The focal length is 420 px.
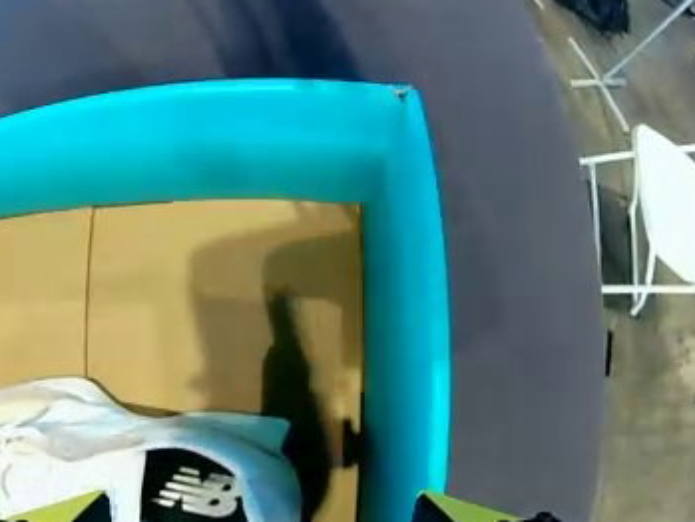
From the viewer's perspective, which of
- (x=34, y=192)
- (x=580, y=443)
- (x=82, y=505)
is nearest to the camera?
(x=82, y=505)

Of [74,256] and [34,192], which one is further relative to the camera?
[74,256]

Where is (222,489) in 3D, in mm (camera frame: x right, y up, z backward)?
(-73, -137, -219)

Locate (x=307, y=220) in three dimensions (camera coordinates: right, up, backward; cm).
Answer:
(-2.9, 3.1, -31.9)

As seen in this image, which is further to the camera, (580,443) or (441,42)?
(441,42)

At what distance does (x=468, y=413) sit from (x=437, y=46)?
34.6 cm

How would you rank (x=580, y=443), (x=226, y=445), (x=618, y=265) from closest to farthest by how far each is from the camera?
(x=226, y=445) < (x=580, y=443) < (x=618, y=265)

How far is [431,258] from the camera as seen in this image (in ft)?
0.586

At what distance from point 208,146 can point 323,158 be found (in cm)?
7.1

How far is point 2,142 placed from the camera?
0.591 feet

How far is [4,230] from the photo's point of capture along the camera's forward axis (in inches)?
10.95

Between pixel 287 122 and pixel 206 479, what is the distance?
0.703 ft

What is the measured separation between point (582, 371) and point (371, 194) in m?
0.246

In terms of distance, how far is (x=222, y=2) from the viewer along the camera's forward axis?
0.370m

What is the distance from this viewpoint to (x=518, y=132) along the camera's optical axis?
37.8 cm

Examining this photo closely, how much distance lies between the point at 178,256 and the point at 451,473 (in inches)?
10.65

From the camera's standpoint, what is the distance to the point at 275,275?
0.305 meters

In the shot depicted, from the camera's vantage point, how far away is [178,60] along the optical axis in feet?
1.129

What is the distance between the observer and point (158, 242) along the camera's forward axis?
11.72 inches

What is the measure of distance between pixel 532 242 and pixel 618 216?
4.267ft

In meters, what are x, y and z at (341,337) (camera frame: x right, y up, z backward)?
(-0.004, -0.055, -0.301)

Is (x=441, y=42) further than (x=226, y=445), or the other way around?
(x=441, y=42)

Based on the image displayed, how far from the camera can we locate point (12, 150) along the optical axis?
19.2 cm
